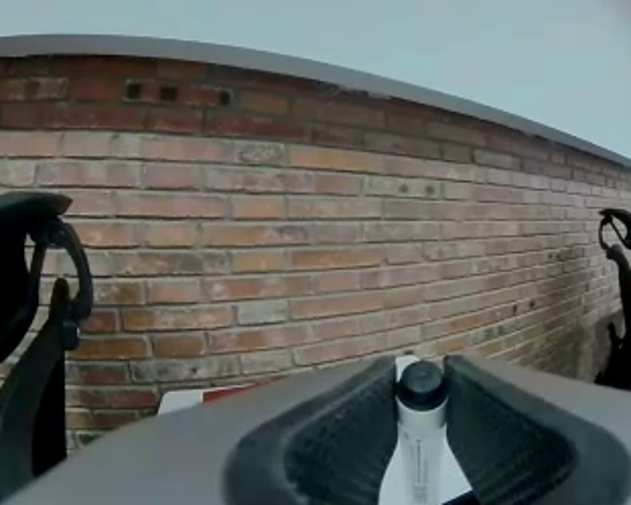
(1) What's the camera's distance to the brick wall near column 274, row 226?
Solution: 68.8 cm
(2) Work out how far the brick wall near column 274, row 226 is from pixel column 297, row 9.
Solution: 44.7 cm
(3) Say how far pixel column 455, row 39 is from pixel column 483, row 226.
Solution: 55.4 cm
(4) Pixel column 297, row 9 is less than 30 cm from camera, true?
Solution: No
